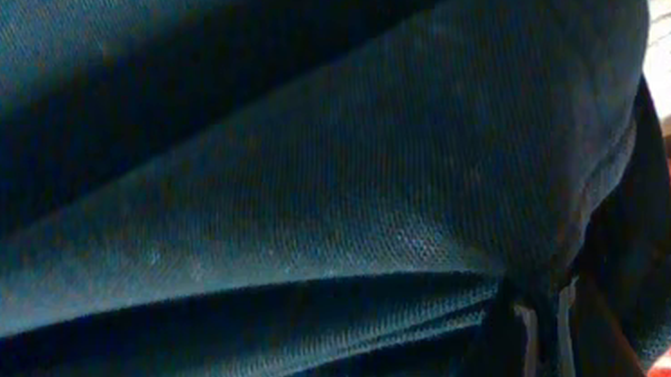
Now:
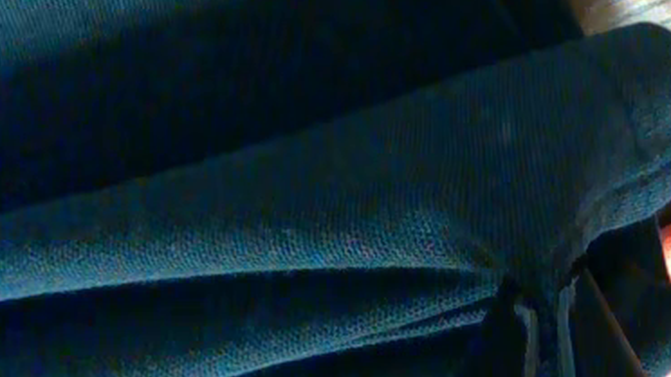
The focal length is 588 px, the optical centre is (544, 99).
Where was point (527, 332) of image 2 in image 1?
on the gripper
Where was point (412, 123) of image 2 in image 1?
[266, 145]
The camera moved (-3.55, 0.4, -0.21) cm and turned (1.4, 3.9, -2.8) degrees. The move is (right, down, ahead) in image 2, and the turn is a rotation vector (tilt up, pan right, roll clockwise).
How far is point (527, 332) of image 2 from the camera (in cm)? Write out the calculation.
Match in image 1: it moves with the camera, so can't triangulate
Estimated depth ≈ 7.2 cm
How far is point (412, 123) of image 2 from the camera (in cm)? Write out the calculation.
Match in image 1: (266, 145)
Lens distortion: small
Corrected for the turn = (266, 145) rotated by (-1.4, -3.9, 2.8) degrees = (212, 146)
Disparity in x = 212 − 412 = -200 px
Pixels from centre = 212 − 544 = -332 px
Depth = (focal length × move right − pixels from centre × move ahead) / disparity = (588 × (-3.55) − (-332) × (-0.21)) / (-200) = (-2087.4 − 69.72) / (-200) = -2157.12 / (-200) = 10.8 cm
